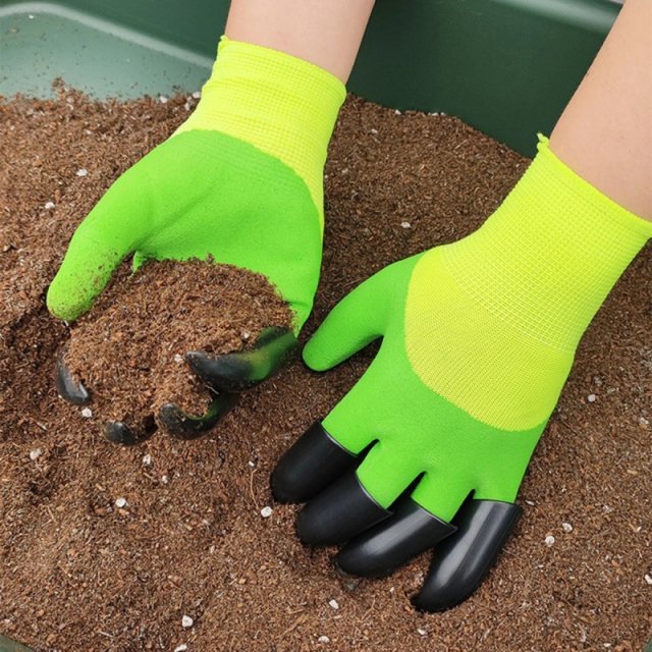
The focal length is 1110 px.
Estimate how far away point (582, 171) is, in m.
0.517
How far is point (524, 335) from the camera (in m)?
0.534
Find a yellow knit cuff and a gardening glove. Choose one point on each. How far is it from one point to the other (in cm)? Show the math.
Yellow knit cuff: pixel (272, 106), depth ≈ 55.7 cm
Gardening glove: pixel (221, 208), depth ≈ 54.0 cm
Difference across the image ≈ 5.8 cm
Depth difference = 55.7 - 54.0 = 1.7 cm
Total distance = sqrt(difference across the image^2 + depth difference^2) = sqrt(5.8^2 + 1.7^2) = 6.0 cm
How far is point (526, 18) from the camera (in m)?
0.610
